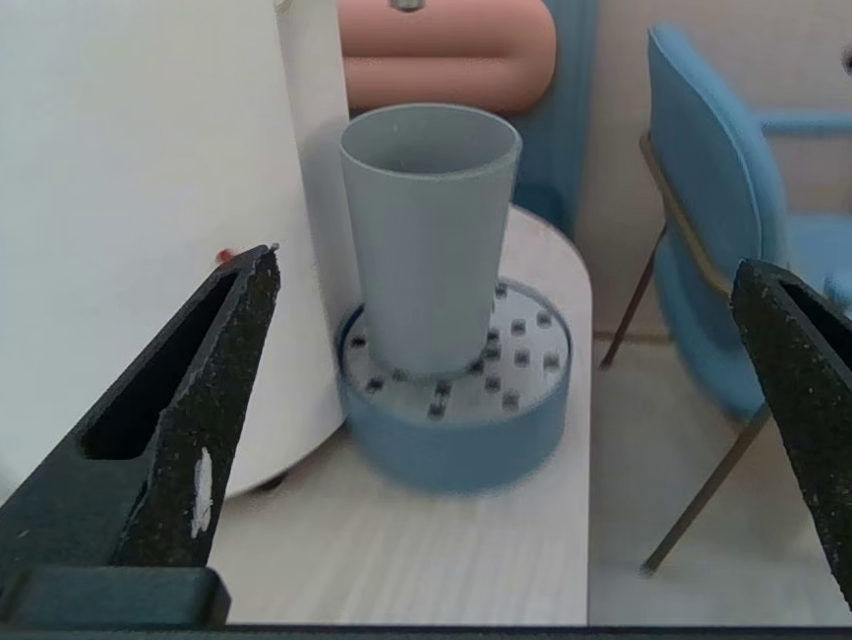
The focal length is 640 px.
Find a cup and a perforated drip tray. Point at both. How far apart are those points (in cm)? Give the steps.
Cup: pixel (430, 154), depth ≈ 32.0 cm
Perforated drip tray: pixel (456, 431), depth ≈ 30.0 cm
Difference in the image plane ≈ 13.5 cm
Depth difference = 32.0 - 30.0 = 2.0 cm
Distance = sqrt(difference in the image plane^2 + depth difference^2) = sqrt(13.5^2 + 2.0^2) = 13.6 cm
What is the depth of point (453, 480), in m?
0.318
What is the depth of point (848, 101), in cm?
113.3
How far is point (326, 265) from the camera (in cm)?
30.6
